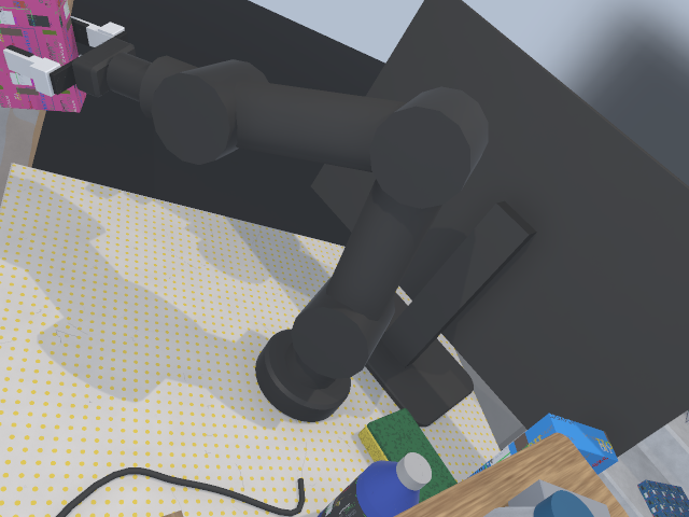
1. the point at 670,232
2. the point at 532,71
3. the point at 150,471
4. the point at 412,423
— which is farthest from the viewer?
the point at 412,423

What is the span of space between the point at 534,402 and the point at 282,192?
84.08 inches

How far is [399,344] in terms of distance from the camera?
83.3 centimetres

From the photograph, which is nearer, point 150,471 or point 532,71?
point 150,471

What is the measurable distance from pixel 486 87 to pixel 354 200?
9.98 inches

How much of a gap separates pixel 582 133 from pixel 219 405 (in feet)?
1.663

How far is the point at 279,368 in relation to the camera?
68.0 centimetres

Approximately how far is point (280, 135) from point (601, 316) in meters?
0.421

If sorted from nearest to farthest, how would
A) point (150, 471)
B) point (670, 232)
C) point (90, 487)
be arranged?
point (90, 487) < point (150, 471) < point (670, 232)

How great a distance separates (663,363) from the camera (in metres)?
0.646

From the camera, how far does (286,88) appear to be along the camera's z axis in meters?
0.566

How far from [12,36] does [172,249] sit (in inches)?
11.89

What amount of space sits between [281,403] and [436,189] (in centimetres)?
31.8

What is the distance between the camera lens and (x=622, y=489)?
1.957 metres

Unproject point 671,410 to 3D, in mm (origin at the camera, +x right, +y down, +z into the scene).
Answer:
(363, 169, 650)

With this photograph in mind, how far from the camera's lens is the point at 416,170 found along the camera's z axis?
506mm

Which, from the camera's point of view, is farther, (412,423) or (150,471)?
(412,423)

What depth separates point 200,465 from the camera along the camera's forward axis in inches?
23.01

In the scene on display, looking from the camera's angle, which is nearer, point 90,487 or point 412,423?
point 90,487

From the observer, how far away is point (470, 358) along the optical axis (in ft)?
2.610

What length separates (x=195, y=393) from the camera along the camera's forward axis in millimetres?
641

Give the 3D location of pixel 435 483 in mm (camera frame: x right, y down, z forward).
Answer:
(107, 263, 686)

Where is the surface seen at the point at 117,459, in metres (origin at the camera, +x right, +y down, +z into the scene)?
(-0.212, 0.188, 0.547)
